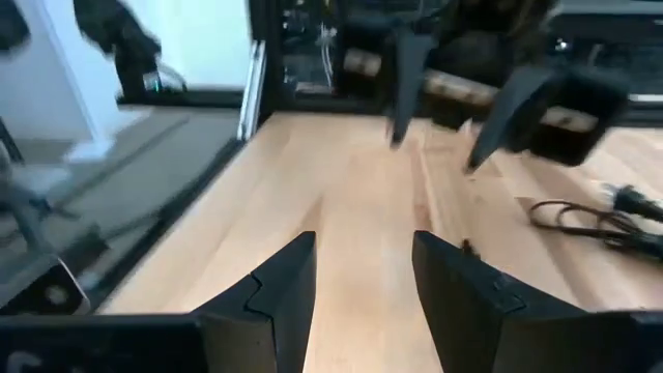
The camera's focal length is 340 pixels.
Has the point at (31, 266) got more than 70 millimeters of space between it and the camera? Yes
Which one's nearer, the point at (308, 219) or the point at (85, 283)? point at (85, 283)
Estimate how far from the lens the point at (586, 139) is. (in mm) 217
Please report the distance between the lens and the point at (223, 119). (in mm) 536
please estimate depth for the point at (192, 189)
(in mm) 354
